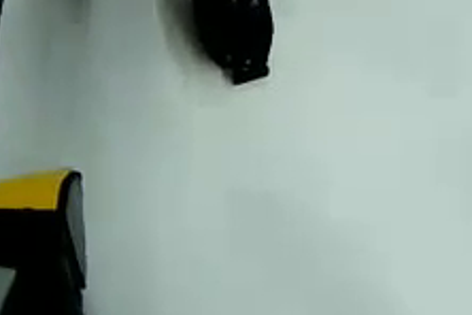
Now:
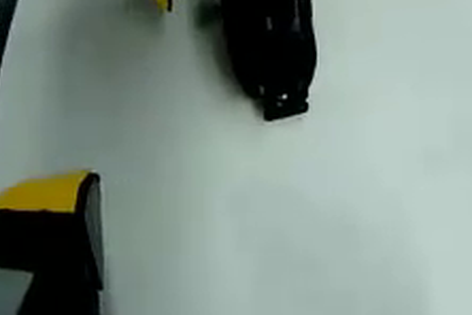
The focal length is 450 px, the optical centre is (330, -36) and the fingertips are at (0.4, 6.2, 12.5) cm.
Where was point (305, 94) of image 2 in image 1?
[266, 60]
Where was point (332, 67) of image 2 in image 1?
[288, 41]
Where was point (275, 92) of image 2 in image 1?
[240, 59]
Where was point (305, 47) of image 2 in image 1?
[263, 20]
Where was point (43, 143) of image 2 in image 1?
[24, 139]
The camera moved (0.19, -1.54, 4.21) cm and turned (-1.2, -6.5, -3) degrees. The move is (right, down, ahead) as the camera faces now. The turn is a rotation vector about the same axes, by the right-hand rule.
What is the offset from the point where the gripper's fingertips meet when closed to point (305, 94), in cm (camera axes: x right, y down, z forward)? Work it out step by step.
Same point in image 1: (266, 60)
Lens distortion: small
With the camera's turn undone = (266, 60) rotated by (1.2, 6.5, 3) degrees = (313, 47)
Shift in y = 47 − 94 = -47 px
Pixels from centre = 47 − (-36) = 83 px
Depth = (focal length × move down − pixels from centre × move ahead) ÷ shift = (450 × (-1.54) − 83 × 4.21) ÷ (-47) = (-693 − 349.43) ÷ (-47) = -1042.43 ÷ (-47) = 22.2 cm
Right of the camera ≈ -1.3 cm
Down from the camera ≈ 6.6 cm
Offset = (right, down, depth) − fingertips = (-1.3, 6.6, 22.2) − (0.4, 6.2, 12.5) = (-1.7, 0.4, 9.7) cm
Between the fingers? no
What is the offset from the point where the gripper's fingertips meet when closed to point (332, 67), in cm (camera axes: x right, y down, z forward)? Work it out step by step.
Same point in image 1: (288, 41)
Lens distortion: small
With the camera's turn undone = (288, 41) rotated by (1.2, 6.5, 3) degrees = (336, 30)
Shift in y = 30 − 67 = -37 px
Pixels from centre = 30 − (-36) = 66 px
Depth = (focal length × move down − pixels from centre × move ahead) ÷ shift = (450 × (-1.54) − 66 × 4.21) ÷ (-37) = (-693 − 277.86) ÷ (-37) = -970.86 ÷ (-37) = 26.2 cm
Right of the camera = (x − centre x) × depth ÷ focal length = (332 − 330) × 26.2 ÷ 450 = 0.1 cm
Down from the camera = (y − centre y) × depth ÷ focal length = (67 − (-36)) × 26.2 ÷ 450 = 6.0 cm
Offset = (right, down, depth) − fingertips = (0.1, 6.0, 26.2) − (0.4, 6.2, 12.5) = (-0.3, -0.2, 13.7) cm
Between the fingers? no
